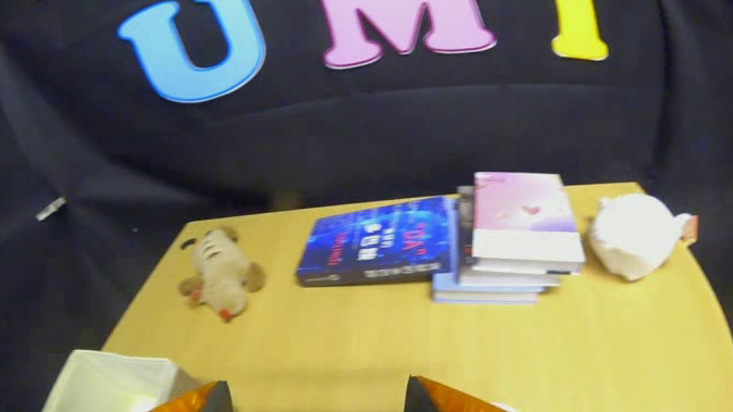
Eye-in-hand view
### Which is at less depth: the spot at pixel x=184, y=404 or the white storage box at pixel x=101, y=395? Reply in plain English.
Looks like the spot at pixel x=184, y=404.

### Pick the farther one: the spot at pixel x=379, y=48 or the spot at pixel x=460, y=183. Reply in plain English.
The spot at pixel x=460, y=183 is deeper.

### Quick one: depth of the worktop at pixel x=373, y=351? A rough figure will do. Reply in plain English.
Somewhere near 0.46 m.

